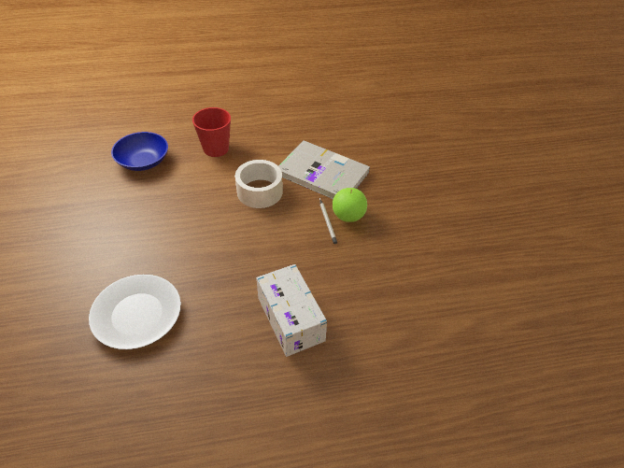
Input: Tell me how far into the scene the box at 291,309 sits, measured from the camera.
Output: 84.9 cm.
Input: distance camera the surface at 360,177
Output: 113.1 cm.
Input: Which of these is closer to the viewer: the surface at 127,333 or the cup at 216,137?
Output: The surface at 127,333.
